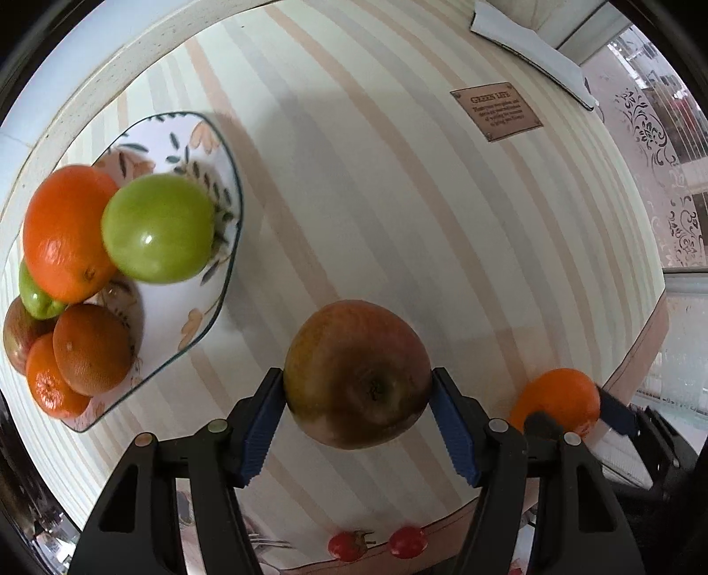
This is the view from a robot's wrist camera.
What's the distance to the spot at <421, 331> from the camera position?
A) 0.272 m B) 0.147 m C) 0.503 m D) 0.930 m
B)
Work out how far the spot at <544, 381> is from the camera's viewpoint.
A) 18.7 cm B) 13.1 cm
B)
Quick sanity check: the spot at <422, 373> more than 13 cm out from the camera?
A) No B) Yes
A)
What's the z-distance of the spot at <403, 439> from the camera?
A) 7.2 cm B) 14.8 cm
B)
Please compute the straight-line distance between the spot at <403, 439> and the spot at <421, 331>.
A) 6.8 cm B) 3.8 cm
A)
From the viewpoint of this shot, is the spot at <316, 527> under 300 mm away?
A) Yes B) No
A)
